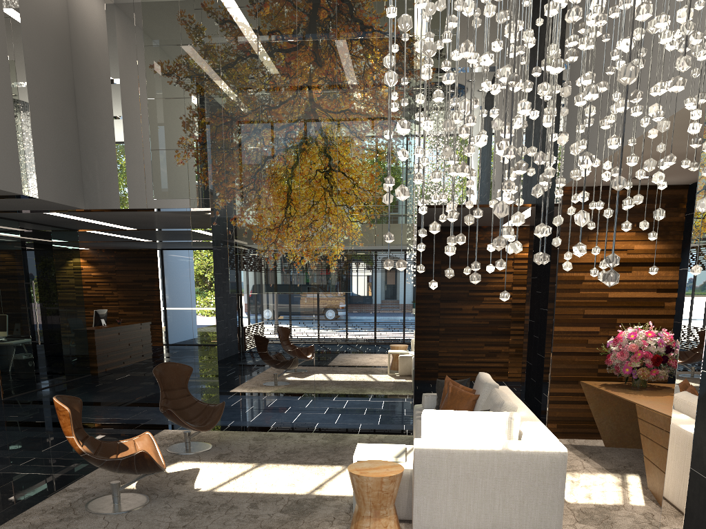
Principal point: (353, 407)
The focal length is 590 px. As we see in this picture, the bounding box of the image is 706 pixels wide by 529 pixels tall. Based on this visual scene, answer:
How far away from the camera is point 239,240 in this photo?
7.26 metres

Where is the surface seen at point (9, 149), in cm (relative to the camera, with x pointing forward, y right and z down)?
(672, -388, -292)

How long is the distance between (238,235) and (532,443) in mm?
4722

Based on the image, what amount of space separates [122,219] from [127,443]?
5878 mm

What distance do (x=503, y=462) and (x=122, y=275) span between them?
1597cm

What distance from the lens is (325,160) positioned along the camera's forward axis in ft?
22.9

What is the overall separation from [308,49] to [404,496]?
211 inches

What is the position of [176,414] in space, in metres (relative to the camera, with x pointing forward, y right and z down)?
(6.02, -1.79, 0.07)

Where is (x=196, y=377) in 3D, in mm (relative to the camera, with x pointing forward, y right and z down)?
(11567, -3052, -572)

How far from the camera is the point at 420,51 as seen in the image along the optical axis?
197 cm

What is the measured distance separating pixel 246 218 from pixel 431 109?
2.78m

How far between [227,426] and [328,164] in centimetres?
342

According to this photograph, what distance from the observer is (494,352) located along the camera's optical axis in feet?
36.2

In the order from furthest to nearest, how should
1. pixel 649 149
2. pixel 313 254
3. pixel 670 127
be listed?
pixel 313 254 → pixel 649 149 → pixel 670 127

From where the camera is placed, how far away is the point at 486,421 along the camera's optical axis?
4218 millimetres

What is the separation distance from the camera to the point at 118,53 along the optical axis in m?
7.83

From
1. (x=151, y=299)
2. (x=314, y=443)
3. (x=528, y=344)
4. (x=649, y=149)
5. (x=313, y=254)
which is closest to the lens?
(x=649, y=149)

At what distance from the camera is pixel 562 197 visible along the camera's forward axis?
6.40 m

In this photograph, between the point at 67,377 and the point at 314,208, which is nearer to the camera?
the point at 314,208

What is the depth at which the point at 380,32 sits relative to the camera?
21.8 feet

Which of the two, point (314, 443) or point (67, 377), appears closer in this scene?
point (314, 443)

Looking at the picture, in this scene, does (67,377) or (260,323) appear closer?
(260,323)

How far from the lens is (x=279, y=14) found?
6714 mm
